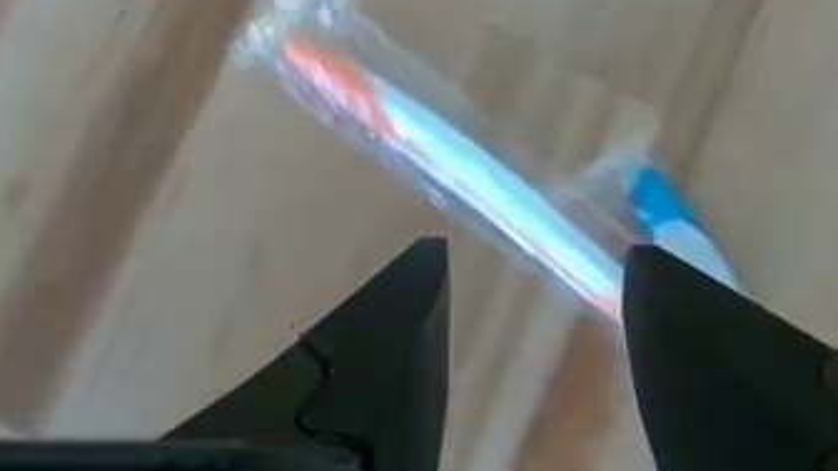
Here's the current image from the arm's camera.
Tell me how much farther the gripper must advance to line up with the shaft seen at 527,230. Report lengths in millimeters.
51
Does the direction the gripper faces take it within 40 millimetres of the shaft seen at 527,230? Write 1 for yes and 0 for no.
1
